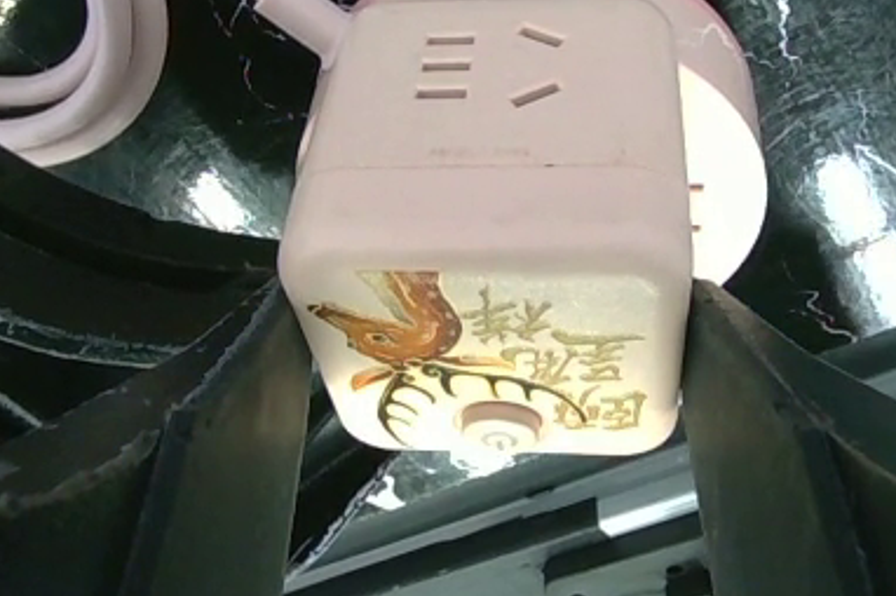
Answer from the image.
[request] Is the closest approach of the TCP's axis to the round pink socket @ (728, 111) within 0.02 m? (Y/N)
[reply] N
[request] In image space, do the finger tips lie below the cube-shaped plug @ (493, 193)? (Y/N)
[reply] Y.
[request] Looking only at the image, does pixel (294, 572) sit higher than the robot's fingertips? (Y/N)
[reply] N.
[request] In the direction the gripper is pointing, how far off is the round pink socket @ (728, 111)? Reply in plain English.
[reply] The approach depth from the fingertips to the round pink socket @ (728, 111) is about 0.038 m.
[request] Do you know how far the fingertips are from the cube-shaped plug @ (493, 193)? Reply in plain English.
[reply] The gap from the gripper tips to the cube-shaped plug @ (493, 193) is around 0.032 m.
